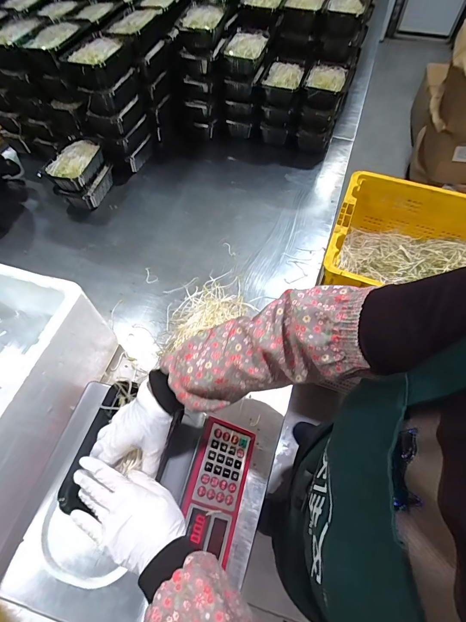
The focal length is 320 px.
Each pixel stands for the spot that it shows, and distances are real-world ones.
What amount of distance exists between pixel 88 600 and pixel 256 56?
46.87 inches

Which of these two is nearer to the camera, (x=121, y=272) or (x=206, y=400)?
(x=206, y=400)

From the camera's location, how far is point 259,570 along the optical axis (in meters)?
1.144

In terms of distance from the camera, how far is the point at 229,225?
0.902 meters

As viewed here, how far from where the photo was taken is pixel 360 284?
72.9cm

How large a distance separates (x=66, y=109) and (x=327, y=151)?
0.777 m

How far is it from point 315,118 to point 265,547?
1.489 metres

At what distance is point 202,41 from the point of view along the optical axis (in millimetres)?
867

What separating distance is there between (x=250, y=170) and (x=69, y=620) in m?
1.093

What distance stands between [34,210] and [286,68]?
860 mm

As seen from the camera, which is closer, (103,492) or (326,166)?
(103,492)

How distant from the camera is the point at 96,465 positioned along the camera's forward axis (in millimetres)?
415

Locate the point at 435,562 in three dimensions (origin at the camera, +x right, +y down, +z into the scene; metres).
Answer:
(0.135, 0.167, 0.211)

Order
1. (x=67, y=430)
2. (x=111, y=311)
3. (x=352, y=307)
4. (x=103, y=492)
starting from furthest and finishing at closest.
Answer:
(x=111, y=311)
(x=67, y=430)
(x=103, y=492)
(x=352, y=307)

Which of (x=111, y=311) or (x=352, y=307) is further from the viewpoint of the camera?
(x=111, y=311)

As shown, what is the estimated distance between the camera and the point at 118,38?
802mm

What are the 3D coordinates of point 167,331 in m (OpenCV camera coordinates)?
(-0.151, 0.046, 0.733)

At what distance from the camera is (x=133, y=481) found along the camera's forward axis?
1.346ft

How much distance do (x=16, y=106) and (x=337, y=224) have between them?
975mm

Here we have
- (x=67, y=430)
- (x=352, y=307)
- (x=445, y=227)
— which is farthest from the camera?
(x=445, y=227)

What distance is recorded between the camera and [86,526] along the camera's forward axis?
38.9 cm

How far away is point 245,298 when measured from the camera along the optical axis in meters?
0.771

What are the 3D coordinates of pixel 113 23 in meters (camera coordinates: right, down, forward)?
(-0.315, -0.759, 0.841)
